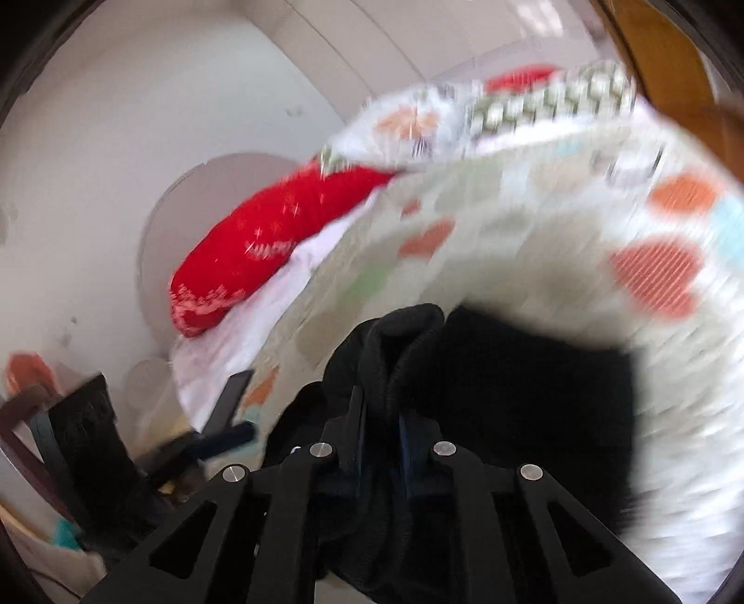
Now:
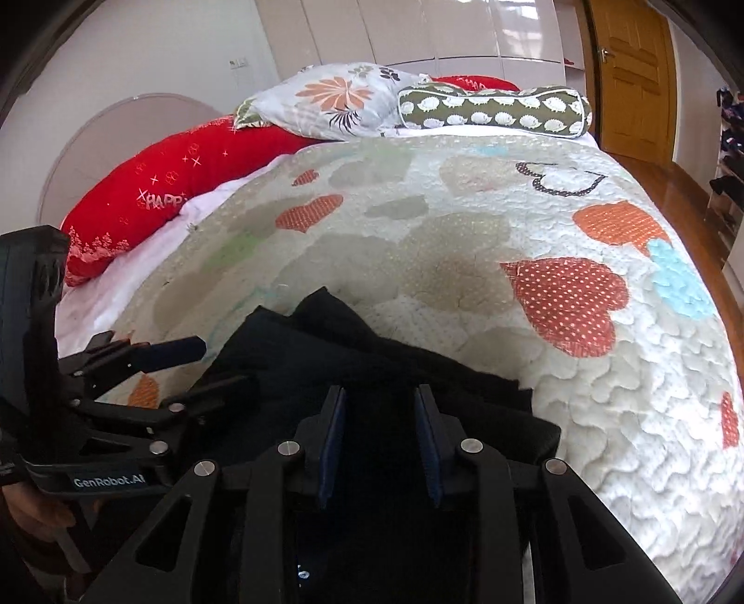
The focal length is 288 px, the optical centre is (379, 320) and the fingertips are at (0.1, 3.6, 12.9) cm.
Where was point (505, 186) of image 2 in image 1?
[587, 180]
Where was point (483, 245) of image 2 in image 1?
[584, 242]
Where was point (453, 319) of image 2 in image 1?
[573, 311]
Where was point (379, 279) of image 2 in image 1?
[507, 289]
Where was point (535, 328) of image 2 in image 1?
[637, 304]
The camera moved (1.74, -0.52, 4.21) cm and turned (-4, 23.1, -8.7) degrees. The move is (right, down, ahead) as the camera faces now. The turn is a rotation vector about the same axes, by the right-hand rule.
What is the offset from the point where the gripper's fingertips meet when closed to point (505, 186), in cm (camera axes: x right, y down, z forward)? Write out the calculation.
In image 1: (587, 180)
Lens distortion: too large to triangulate
Estimated depth ≈ 26.4 cm
Right of the camera ≈ 13.6 cm
Down from the camera ≈ -14.5 cm
From the fingertips = (right, down, depth) - fingertips = (13.6, -14.5, 26.4) - (0.1, 3.6, 12.9) = (13.5, -18.1, 13.5) cm
Between the fingers? no
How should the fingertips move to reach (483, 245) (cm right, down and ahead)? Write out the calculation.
In image 1: (584, 242)
Lens distortion: too large to triangulate
Estimated depth ≈ 20.6 cm
Right of the camera ≈ 8.0 cm
Down from the camera ≈ -5.8 cm
From the fingertips = (right, down, depth) - fingertips = (8.0, -5.8, 20.6) - (0.1, 3.6, 12.9) = (7.9, -9.4, 7.7) cm
Between the fingers? no
